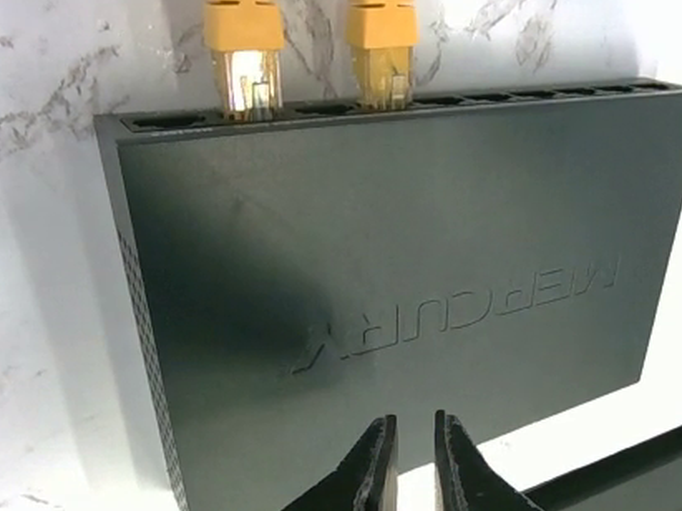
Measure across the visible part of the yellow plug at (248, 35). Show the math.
True size ≈ 1.4 cm
Endpoints: (204, 35), (282, 35)
Size in the image = 282 − 204 = 78 px
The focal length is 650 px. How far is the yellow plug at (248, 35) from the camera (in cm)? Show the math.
Distance = focal length × true size / size in the image = 650 × 1.4 / 78 = 11.7 cm
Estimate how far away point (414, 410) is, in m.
0.178
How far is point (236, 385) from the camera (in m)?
0.144
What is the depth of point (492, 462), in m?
0.250
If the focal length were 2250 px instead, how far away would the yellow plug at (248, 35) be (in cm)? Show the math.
Distance = focal length × true size / size in the image = 2250 × 1.4 / 78 = 40.4 cm
